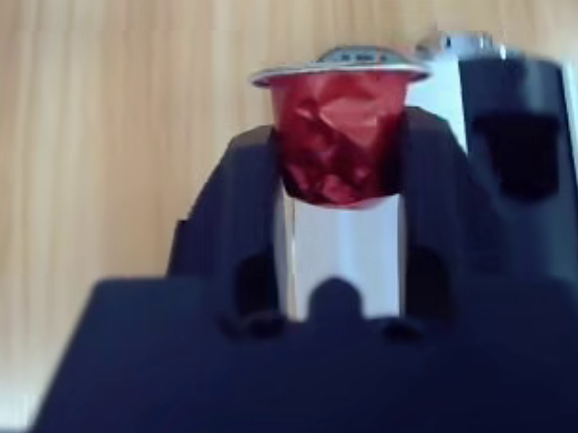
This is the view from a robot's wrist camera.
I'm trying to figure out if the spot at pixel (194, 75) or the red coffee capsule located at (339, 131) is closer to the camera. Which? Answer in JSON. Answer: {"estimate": "red coffee capsule located at (339, 131)"}
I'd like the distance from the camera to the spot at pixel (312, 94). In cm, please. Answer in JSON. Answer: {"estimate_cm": 11.2}
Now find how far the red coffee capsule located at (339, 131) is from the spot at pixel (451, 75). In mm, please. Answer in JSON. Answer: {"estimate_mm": 128}
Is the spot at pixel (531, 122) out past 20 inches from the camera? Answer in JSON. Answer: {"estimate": false}
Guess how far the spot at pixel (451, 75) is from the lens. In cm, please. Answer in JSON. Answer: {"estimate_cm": 21.9}
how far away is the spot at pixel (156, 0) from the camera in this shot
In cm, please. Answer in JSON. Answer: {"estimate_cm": 40.9}
